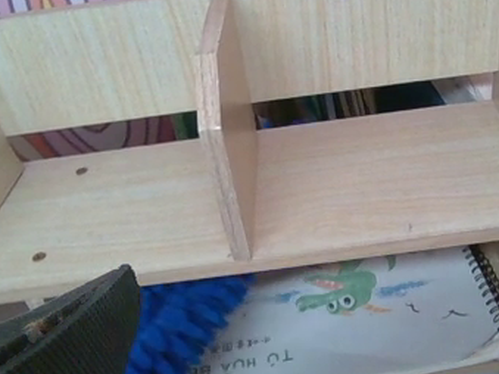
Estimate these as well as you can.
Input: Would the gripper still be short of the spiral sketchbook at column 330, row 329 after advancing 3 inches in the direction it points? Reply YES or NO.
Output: YES.
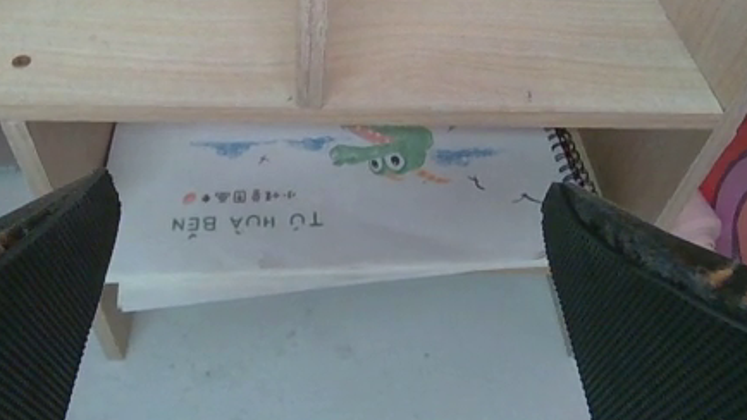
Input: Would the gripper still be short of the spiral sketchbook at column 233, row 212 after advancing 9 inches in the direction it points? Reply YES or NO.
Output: NO.
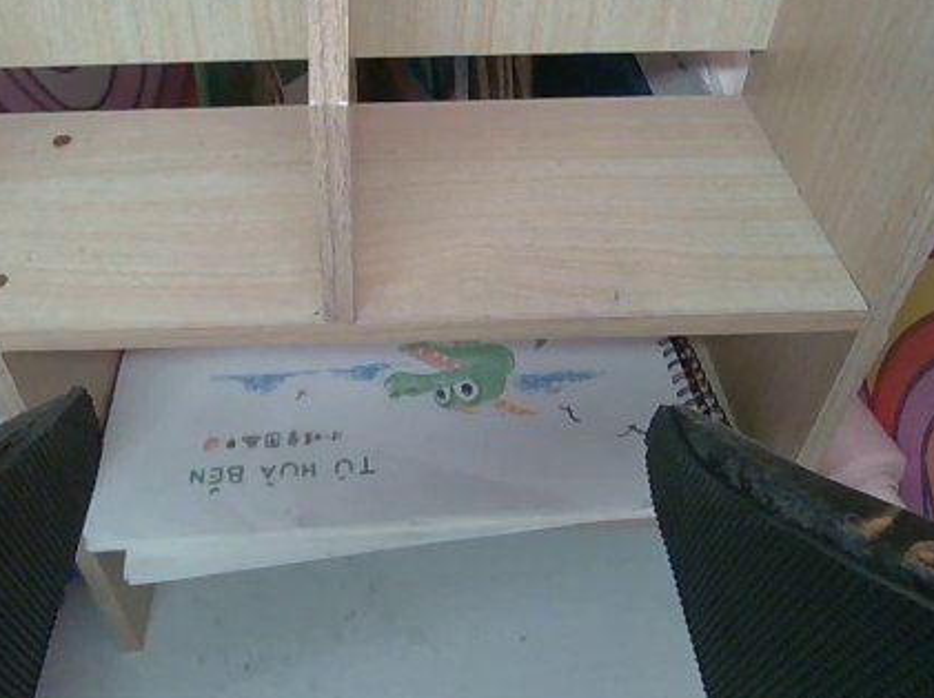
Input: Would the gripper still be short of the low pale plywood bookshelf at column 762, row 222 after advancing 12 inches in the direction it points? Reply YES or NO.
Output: NO.
